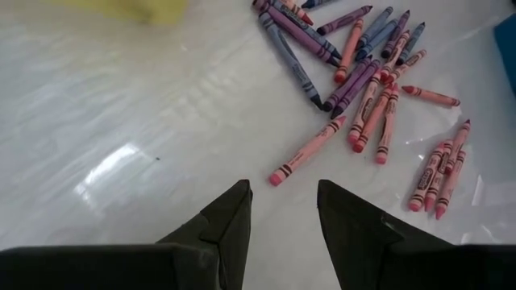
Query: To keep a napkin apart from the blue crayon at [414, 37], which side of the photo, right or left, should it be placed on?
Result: left
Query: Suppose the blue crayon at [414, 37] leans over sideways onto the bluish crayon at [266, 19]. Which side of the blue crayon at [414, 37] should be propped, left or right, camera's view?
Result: left
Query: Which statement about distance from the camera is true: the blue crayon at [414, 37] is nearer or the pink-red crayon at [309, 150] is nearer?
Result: the pink-red crayon is nearer
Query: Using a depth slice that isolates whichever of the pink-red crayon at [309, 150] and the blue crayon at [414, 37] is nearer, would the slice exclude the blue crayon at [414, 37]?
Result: yes
